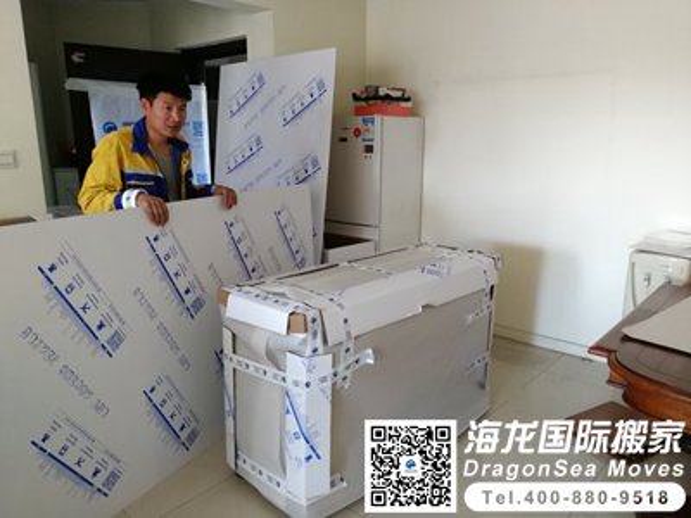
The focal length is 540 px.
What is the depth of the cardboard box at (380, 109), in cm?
403.0
